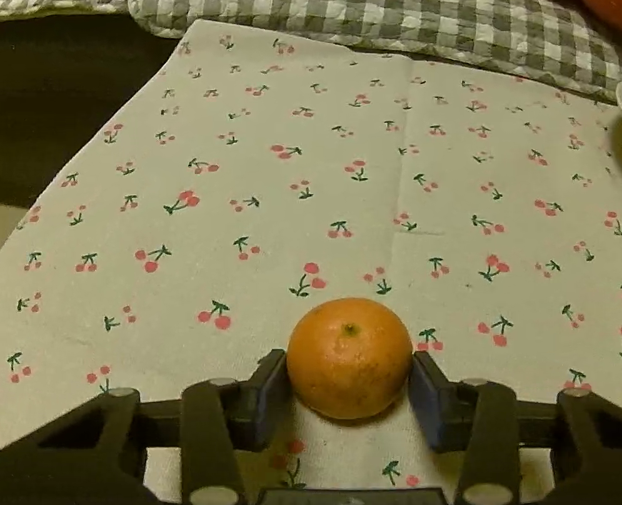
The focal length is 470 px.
> How far is the spot at pixel (545, 167) from where the picture was taken?
A. 26.6 cm
B. 17.2 cm
C. 11.2 cm
A
> Of the spot at pixel (168, 356) and the spot at pixel (604, 224), which is a longer way from the camera?
A. the spot at pixel (168, 356)
B. the spot at pixel (604, 224)
B
> Let me know the depth of the spot at pixel (366, 427).
A. 10.1 cm
B. 15.5 cm
B
> How far from the camera would you say the spot at pixel (316, 458) is?
A. 29.3 cm
B. 14.6 cm
B
> How far off is the spot at pixel (56, 132) from whoever took this picture?
A. 21.9 cm
B. 49.0 cm
C. 32.8 cm
B
